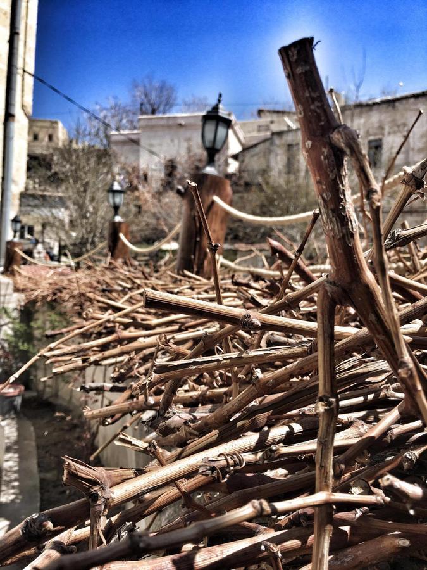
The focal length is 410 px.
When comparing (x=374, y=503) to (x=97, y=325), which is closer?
(x=374, y=503)

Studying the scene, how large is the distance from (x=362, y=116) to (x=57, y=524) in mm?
17484

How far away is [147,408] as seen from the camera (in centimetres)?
87

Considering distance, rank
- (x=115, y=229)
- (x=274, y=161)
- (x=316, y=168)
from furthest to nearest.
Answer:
1. (x=274, y=161)
2. (x=115, y=229)
3. (x=316, y=168)

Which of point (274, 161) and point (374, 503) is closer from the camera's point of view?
point (374, 503)

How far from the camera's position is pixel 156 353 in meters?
0.78

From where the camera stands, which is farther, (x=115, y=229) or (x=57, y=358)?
(x=115, y=229)

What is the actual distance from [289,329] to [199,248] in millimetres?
2193

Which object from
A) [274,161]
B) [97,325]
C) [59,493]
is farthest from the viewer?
[274,161]

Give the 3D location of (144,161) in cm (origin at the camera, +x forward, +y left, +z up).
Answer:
(1986, 334, 597)

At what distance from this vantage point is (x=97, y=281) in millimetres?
2906

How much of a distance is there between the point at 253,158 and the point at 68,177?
8646 mm

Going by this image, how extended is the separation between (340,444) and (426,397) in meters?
0.15

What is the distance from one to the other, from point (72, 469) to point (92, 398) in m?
3.19

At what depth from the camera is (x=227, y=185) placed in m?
2.89

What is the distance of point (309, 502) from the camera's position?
39 cm

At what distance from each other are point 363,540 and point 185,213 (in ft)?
8.10

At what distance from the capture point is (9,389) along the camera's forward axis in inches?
237

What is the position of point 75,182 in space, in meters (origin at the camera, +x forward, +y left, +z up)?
(14.60, 4.92, 3.64)

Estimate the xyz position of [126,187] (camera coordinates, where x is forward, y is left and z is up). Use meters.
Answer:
(18.66, 3.95, 4.45)

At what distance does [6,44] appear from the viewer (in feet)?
32.0

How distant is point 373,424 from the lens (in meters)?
0.63

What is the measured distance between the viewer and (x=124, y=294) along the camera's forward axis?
2338 mm
